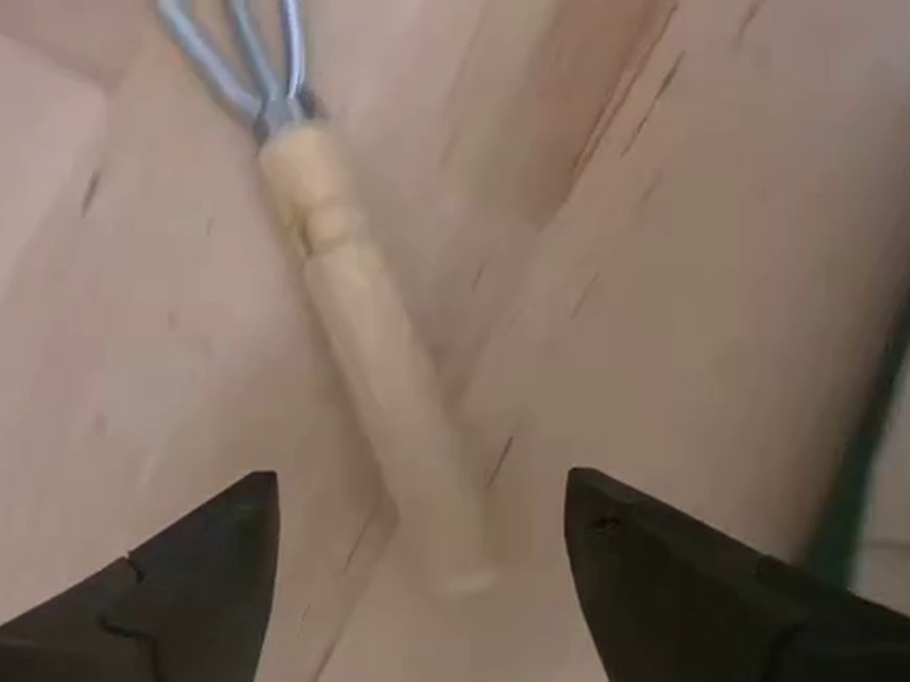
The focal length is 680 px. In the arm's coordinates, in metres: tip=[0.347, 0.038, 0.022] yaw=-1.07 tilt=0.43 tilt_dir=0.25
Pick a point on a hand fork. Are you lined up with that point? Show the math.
Hand fork: pixel (367, 359)
Going straight down, the gripper lands at: (410, 486)
Error right in the image ≈ -0.008 m
Error up in the image ≈ 0.024 m
Image right, in the arm's axes = (cos(yaw), sin(yaw)) = (cos(-1.07), sin(-1.07)) = (0.480, -0.877)
Image up, in the arm's axes = (-sin(yaw), cos(yaw)) = (0.877, 0.480)
Move = error right × image right + error up × image up = -0.008 × (0.480, -0.877) + 0.024 × (0.877, 0.480) = (0.017, 0.019) m
Target = tip + move = (0.347, 0.038) + (0.017, 0.019) = (0.364, 0.057) m
Length of the move = √(0.017² + 0.019²) = 0.025 m
Lined up (within 0.02 m)? 0.025 ≥ 0.02, so no
